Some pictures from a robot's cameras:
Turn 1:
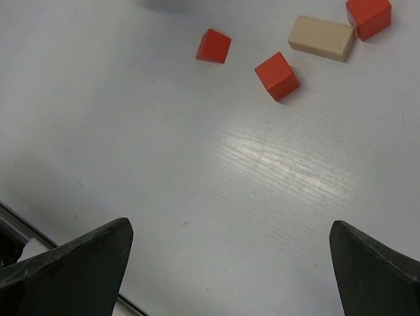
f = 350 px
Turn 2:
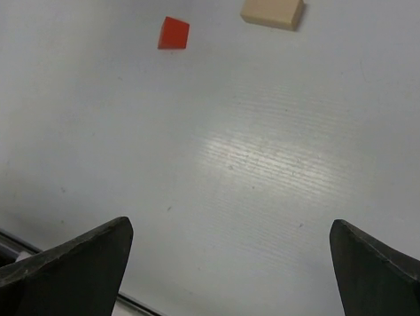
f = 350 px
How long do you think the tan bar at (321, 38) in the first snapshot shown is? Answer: 6.2 cm
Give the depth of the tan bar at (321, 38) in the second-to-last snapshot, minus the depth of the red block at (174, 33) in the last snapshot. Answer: -5.9 cm
